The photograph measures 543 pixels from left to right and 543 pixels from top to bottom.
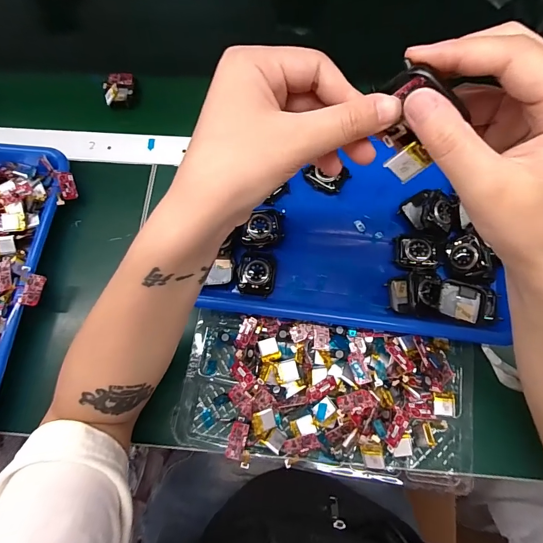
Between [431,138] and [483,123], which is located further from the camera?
[483,123]

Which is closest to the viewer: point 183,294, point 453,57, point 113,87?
point 453,57

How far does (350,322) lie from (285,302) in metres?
0.064

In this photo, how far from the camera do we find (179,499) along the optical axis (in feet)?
1.517

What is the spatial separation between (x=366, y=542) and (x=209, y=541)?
0.158m

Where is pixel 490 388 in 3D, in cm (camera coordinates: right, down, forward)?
(20.1, 10.7, 32.9)

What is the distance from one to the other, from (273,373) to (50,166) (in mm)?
320

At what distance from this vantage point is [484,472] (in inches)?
12.11

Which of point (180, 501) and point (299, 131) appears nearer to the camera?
point (299, 131)

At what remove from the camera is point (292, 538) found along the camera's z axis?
13.67 inches

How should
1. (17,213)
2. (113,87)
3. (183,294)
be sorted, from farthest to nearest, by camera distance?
(113,87), (17,213), (183,294)

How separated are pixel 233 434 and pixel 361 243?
0.217m

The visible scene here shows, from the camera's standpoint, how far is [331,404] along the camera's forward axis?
0.321 meters

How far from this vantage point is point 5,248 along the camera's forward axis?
0.361 meters

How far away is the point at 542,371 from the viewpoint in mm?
245

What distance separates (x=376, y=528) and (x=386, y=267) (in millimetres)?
268

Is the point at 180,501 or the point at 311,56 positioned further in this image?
the point at 180,501

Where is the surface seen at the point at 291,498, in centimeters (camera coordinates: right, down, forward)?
(2.2, 24.1, 38.4)

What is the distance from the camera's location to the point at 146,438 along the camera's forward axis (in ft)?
1.051

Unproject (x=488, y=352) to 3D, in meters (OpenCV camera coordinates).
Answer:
(0.199, 0.073, 0.327)

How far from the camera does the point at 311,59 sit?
0.559ft

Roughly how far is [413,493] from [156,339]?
2.208 ft

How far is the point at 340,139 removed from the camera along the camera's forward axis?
0.545 feet
